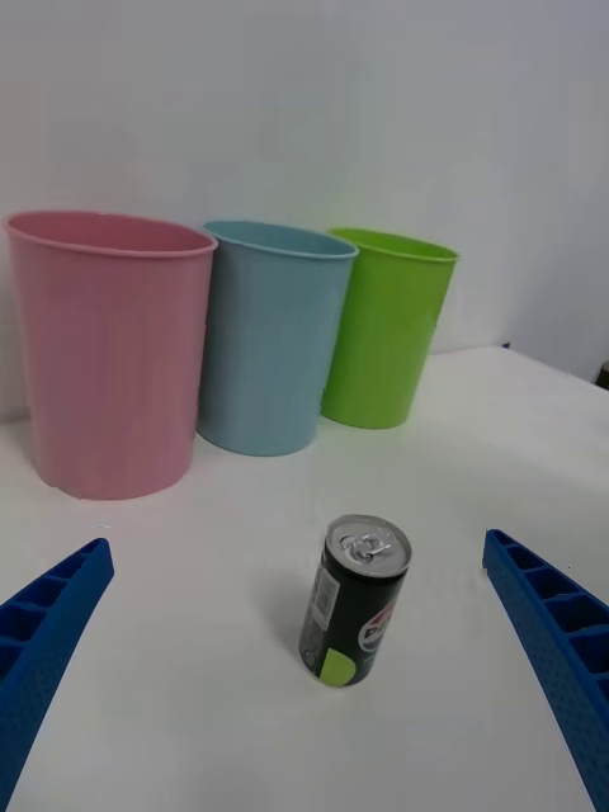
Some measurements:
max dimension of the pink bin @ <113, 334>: 266 mm
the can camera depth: 279 mm
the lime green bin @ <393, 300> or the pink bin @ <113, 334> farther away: the lime green bin
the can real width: 50 mm
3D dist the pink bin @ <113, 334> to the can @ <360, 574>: 251 mm
